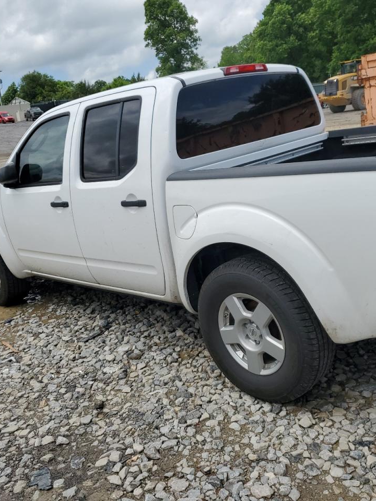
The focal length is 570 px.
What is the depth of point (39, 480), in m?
2.929
